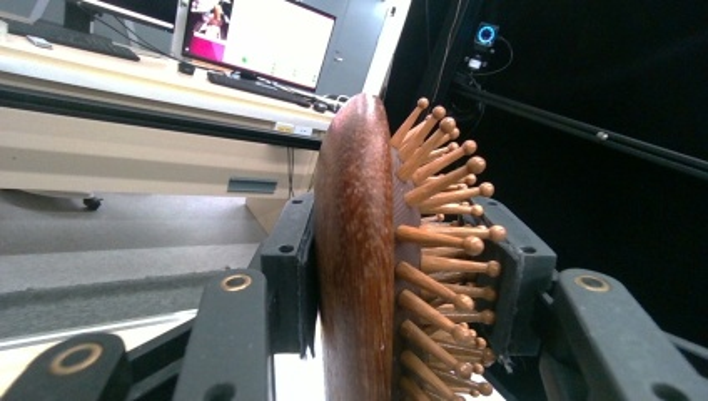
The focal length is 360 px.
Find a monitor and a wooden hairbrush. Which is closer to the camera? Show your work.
Monitor: at (261, 37), depth ≈ 158.2 cm
Wooden hairbrush: at (414, 365), depth ≈ 8.6 cm
Compare the depths: 8.6 < 158.2
Answer: wooden hairbrush
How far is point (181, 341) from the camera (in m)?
0.07
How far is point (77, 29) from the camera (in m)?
1.37
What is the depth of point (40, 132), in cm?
107.3
